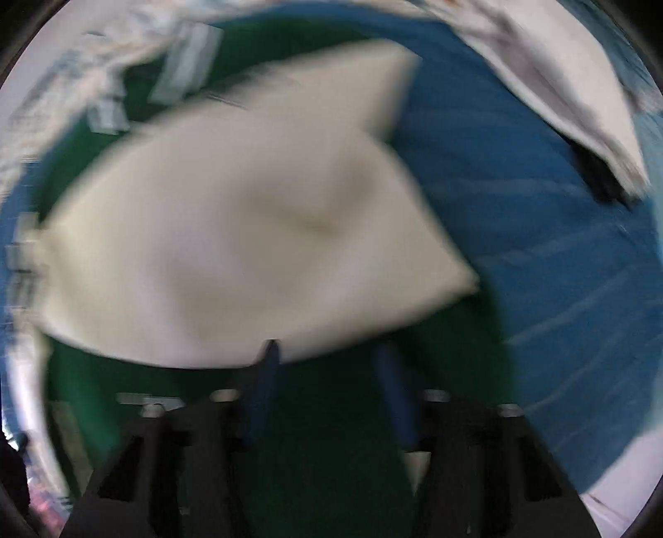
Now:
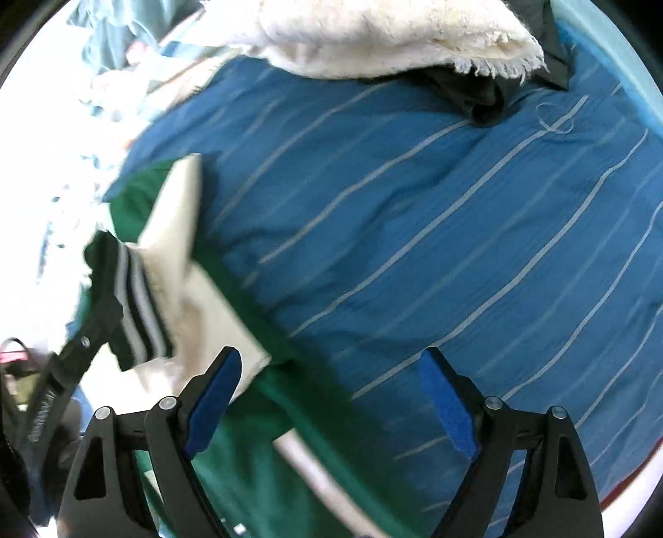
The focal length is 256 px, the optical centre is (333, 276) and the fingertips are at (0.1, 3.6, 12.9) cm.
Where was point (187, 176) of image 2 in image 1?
[397, 64]
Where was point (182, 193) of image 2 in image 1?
[386, 71]
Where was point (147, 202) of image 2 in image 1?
[299, 41]
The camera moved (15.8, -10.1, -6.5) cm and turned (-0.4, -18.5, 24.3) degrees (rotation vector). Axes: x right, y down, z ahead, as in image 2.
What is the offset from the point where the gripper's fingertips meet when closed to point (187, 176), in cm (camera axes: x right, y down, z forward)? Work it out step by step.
Match in image 1: (397, 64)
Lens distortion: too large to triangulate
Depth by eye ~ 20.7 cm
Right of the camera ~ -14.5 cm
Down from the camera ~ -9.9 cm
From the fingertips = (right, down, depth) - fingertips = (-14.5, -9.9, 20.7) - (0.1, 3.6, 12.9) = (-14.6, -13.5, 7.8) cm
Between the fingers? no
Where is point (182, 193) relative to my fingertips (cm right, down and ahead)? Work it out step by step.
Match in image 1: (386, 71)
Lens distortion: too large to triangulate
Depth by eye ~ 20.3 cm
Right of the camera ~ -14.5 cm
Down from the camera ~ -8.0 cm
From the fingertips = (right, down, depth) - fingertips = (-14.5, -8.0, 20.3) - (0.1, 3.6, 12.9) = (-14.6, -11.6, 7.4) cm
Between the fingers? no
